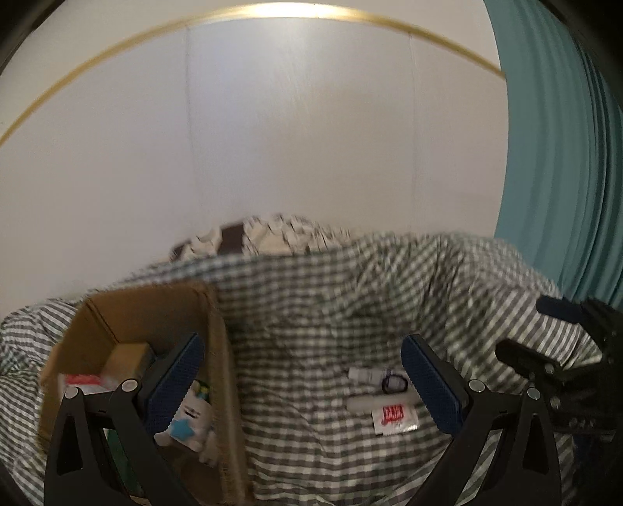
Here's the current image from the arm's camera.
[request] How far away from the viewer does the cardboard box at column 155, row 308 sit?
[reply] 276 mm.
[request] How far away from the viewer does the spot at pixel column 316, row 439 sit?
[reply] 240 mm.
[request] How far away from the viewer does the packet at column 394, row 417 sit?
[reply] 253 mm.
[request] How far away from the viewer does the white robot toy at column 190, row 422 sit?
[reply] 182 mm.
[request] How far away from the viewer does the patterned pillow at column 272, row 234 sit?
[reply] 306 mm.
